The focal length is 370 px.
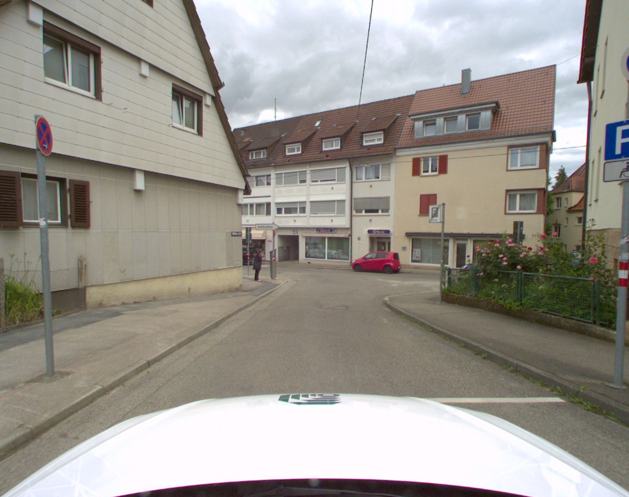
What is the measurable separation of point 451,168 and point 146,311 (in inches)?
966

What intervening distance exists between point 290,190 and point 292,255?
23.1 ft

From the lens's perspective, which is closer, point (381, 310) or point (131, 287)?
point (131, 287)

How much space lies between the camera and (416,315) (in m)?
9.32

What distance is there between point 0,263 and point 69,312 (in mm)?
1627

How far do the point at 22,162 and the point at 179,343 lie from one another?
4958 mm

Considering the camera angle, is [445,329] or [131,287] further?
[131,287]

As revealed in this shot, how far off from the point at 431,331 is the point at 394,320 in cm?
138

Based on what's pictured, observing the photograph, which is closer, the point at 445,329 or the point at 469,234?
the point at 445,329

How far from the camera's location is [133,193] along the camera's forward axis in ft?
31.4

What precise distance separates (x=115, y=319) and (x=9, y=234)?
2544mm

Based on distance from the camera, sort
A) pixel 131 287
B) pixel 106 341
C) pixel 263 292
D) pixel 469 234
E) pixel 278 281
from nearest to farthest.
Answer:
pixel 106 341
pixel 131 287
pixel 263 292
pixel 278 281
pixel 469 234

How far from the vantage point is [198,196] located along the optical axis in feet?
38.6

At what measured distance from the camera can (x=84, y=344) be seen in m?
5.62

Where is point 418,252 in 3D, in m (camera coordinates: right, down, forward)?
(8.04, 0.31, 29.37)

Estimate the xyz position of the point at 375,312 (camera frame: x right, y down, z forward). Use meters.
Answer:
(1.69, 1.79, 10.54)

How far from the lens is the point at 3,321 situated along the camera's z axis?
6.11 metres

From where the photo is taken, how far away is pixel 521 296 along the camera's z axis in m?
8.51

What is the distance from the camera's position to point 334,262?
33.1m

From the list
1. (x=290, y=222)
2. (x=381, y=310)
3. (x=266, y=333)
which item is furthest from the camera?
(x=290, y=222)

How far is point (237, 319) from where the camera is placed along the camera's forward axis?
8916 millimetres

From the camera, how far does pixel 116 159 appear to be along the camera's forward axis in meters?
8.77

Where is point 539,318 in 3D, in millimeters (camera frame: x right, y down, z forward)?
(4546, 1405, 7669)
